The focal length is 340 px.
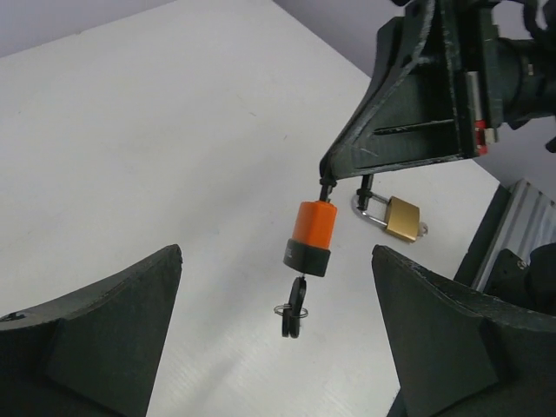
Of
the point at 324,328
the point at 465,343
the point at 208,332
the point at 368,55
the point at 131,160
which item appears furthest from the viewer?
the point at 368,55

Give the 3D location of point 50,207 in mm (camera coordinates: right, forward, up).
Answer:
(-270, 398, 8)

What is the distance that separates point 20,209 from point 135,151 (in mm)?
150

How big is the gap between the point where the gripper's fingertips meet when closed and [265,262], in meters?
0.299

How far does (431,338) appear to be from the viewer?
0.301 ft

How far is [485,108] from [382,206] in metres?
0.359

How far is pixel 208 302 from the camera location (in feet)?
1.312

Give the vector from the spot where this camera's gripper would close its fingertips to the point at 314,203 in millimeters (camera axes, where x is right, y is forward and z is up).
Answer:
(22, 50, 23)

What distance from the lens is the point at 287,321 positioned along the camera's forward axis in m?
0.216

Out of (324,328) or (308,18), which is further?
(308,18)

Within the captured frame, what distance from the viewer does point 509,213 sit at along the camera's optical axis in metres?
0.631

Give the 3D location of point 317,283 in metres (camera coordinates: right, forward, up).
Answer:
(0.050, 0.453, -0.092)

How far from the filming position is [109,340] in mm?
88

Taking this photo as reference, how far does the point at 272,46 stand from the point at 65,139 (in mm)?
413

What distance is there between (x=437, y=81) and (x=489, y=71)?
28 millimetres

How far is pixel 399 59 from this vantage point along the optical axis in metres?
0.205

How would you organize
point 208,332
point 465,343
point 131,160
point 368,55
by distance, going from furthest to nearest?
1. point 368,55
2. point 131,160
3. point 208,332
4. point 465,343

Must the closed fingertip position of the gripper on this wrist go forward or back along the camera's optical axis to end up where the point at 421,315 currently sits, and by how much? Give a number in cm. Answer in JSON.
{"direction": "back", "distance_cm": 5.2}

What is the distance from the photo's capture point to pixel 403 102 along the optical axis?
0.667ft

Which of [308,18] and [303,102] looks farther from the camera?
[308,18]

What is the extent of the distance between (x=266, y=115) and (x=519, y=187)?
52.8 cm

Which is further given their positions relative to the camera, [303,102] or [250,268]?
[303,102]

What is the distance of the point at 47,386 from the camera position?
2.59 inches

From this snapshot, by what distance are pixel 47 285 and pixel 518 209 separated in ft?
2.503

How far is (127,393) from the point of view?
0.322ft

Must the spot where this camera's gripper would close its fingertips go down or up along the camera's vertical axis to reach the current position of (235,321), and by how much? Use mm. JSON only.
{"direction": "down", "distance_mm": 108}

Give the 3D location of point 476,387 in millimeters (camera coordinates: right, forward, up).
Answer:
(41, 71, -36)
